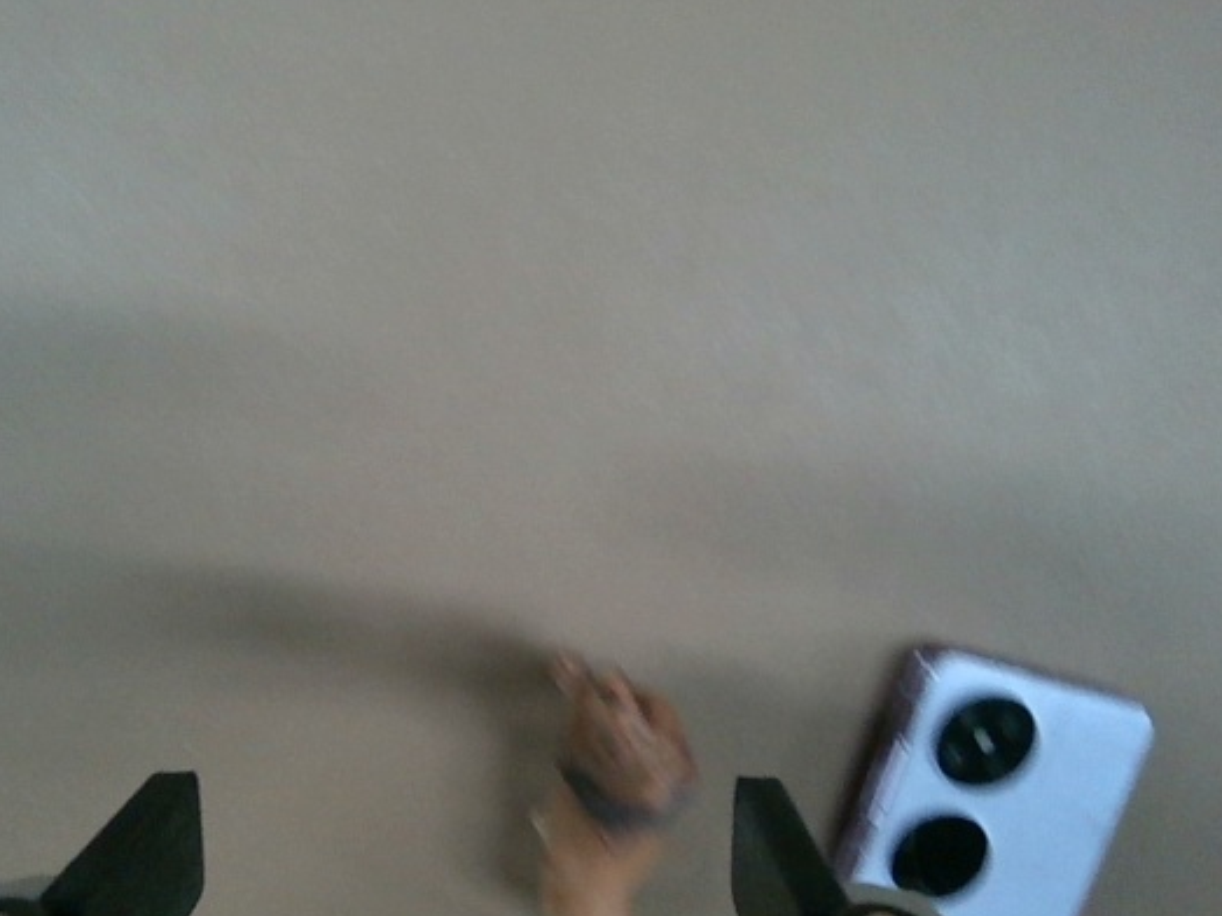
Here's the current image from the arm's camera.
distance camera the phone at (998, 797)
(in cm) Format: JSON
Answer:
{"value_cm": 27.5}
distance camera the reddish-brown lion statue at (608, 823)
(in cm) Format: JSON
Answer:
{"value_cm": 23.4}
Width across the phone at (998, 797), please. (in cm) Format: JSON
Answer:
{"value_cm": 8.0}
